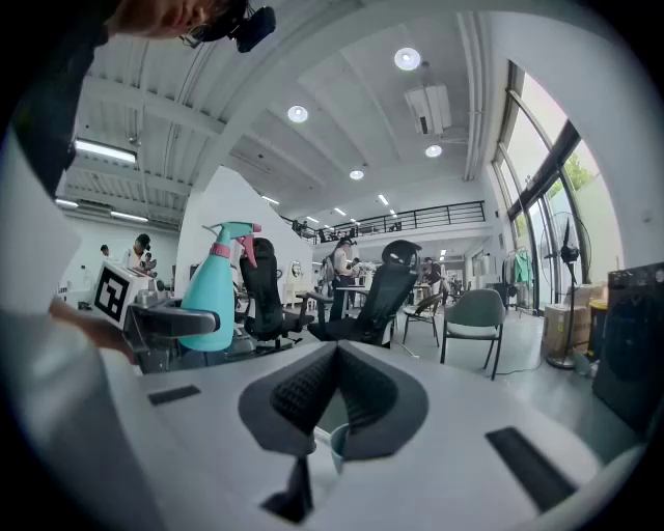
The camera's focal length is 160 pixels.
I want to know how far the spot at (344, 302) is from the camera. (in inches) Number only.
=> 83.3
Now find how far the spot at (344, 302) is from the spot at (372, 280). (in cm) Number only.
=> 135.8
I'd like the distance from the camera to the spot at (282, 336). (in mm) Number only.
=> 1345
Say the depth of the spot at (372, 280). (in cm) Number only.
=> 83.3
